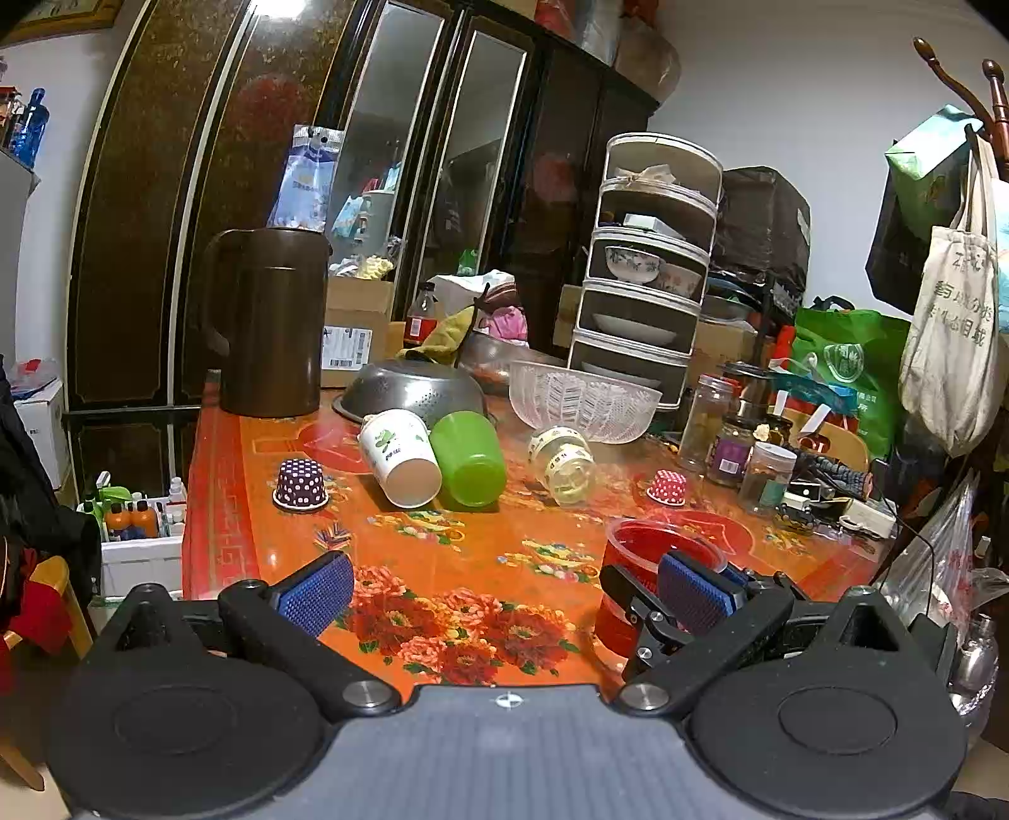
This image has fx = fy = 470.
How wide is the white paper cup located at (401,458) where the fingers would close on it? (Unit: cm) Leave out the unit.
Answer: 5.8
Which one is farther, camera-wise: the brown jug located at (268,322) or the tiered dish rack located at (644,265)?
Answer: tiered dish rack
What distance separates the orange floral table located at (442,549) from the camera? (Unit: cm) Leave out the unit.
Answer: 36.1
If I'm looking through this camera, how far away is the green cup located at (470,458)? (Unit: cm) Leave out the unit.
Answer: 41.7
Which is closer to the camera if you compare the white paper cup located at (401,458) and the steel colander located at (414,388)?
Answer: white paper cup
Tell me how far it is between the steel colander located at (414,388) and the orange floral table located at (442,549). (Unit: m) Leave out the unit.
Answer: 0.334
